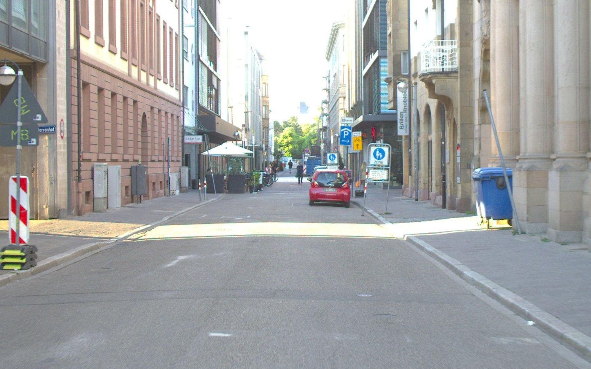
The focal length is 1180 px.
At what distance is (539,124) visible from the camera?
79.0 feet

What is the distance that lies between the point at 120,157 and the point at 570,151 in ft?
67.0

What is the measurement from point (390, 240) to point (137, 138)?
2130 centimetres

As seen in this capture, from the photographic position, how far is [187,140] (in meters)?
63.7

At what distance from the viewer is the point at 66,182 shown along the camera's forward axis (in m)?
32.0

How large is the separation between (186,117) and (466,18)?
26864 mm

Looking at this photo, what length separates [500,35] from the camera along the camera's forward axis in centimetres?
3136

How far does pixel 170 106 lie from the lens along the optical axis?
5480 cm

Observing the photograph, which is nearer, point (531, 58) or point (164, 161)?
point (531, 58)

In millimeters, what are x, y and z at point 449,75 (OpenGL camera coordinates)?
(4611, 3264, -35279)

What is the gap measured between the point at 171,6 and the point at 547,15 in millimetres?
34462

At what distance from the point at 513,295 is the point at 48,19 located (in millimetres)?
20057

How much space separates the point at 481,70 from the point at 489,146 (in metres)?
2.36

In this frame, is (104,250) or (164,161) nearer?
(104,250)

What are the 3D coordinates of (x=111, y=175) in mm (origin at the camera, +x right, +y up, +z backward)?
(-5778, 275, -37015)

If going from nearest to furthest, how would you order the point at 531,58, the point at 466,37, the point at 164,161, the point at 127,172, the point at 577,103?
1. the point at 577,103
2. the point at 531,58
3. the point at 466,37
4. the point at 127,172
5. the point at 164,161

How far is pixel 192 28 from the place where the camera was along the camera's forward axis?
65.5 m

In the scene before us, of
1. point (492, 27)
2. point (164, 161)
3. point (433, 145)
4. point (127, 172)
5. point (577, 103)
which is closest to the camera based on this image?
point (577, 103)

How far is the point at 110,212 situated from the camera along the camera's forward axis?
3658 cm

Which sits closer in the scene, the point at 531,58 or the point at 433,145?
the point at 531,58

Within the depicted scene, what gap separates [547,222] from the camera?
77.8 feet

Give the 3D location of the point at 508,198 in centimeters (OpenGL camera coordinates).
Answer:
(467, -32, -2587)

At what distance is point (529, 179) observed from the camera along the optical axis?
24.8 m
